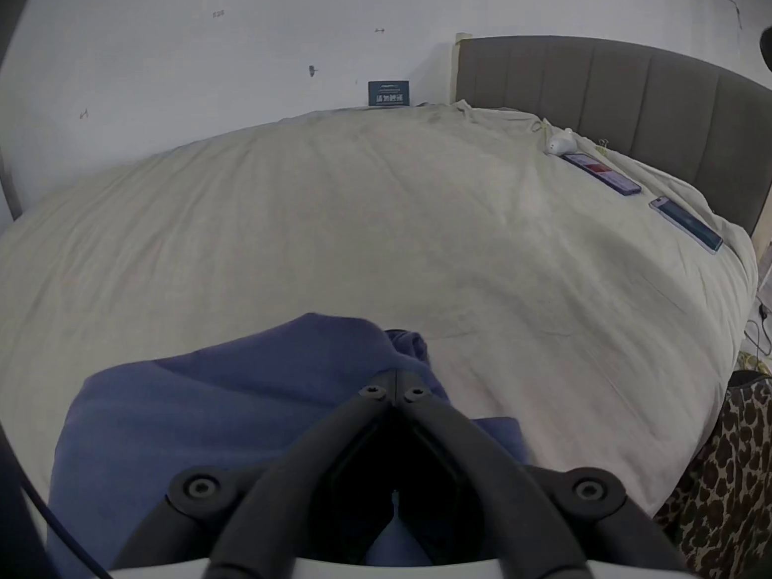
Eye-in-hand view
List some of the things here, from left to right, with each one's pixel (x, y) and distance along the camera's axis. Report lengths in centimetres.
dark blue box: [381, 94]; 104.1 cm
purple smartphone: [619, 182]; 40.4 cm

